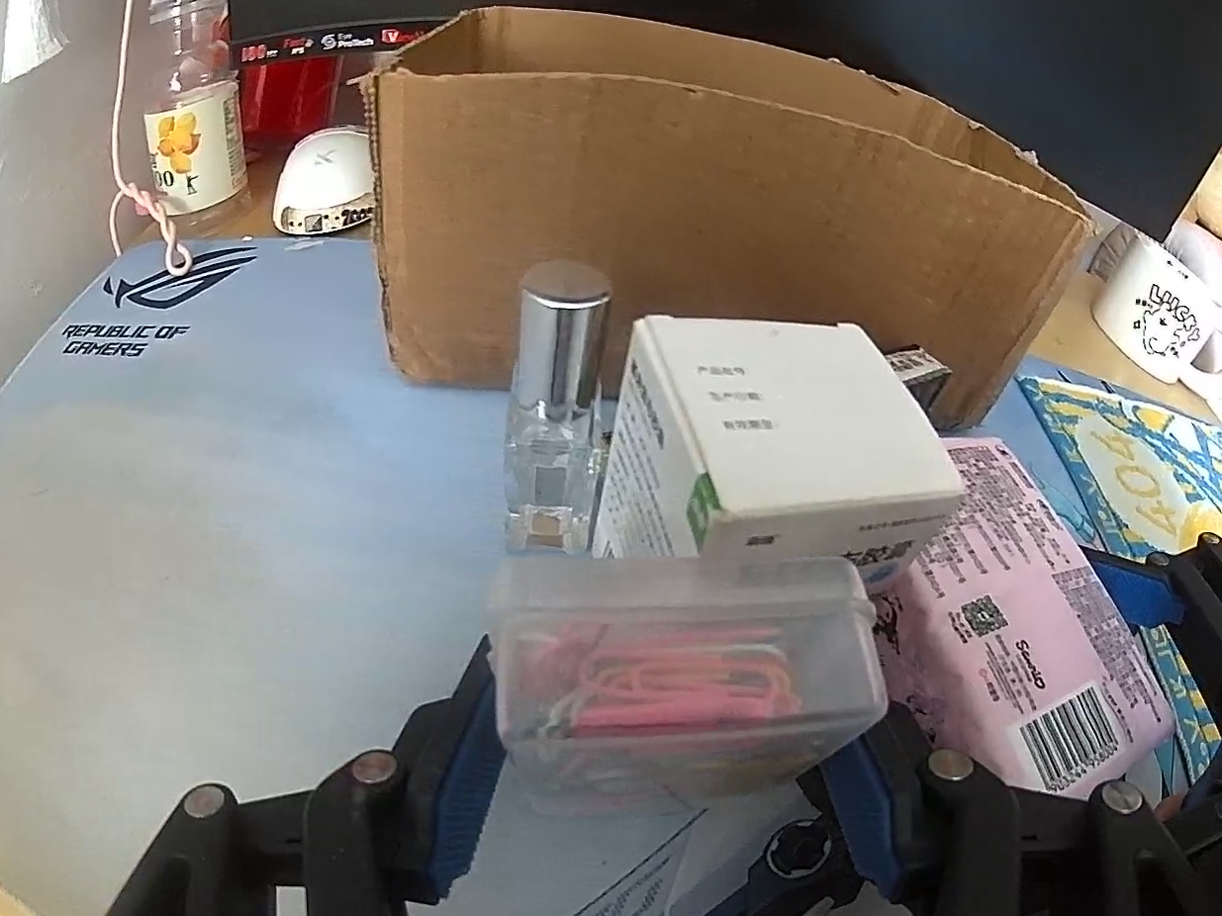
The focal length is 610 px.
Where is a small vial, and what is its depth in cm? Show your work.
Pixel: (551, 426)
Endpoints: (510, 405), (599, 409)
Apparent size = sqrt((599 - 510)**2 + (409 - 405)**2) = 89 px
Physical size ~ 2.0 cm
Distance from the camera = focal length * physical size / apparent size = 610 * 2.0 / 89 = 13.7 cm
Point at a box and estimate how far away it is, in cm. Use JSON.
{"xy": [727, 176], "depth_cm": 13.8}
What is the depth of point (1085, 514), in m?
0.219
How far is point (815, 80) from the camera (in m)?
0.240
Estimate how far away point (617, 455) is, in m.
0.121
